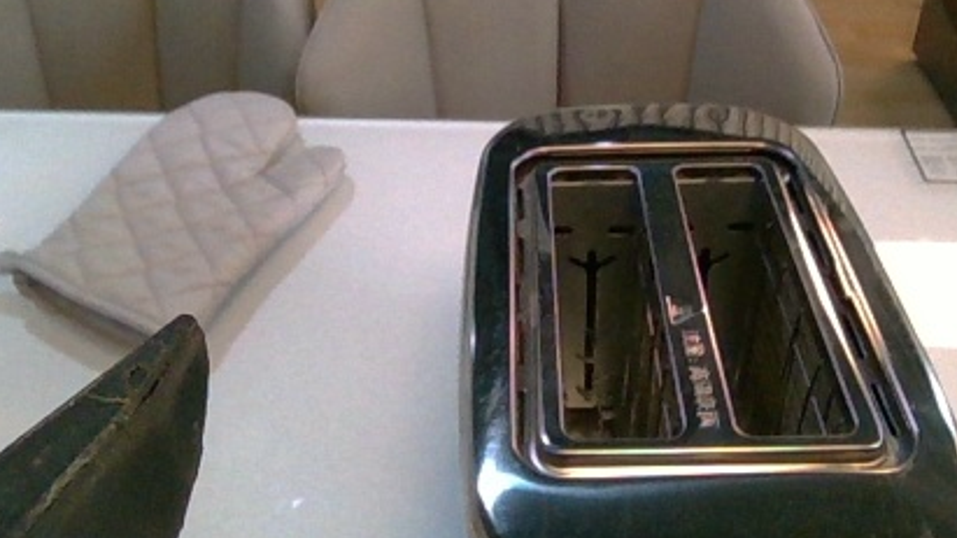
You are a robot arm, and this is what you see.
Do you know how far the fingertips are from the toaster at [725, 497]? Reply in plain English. 7.3 inches from the fingertips.
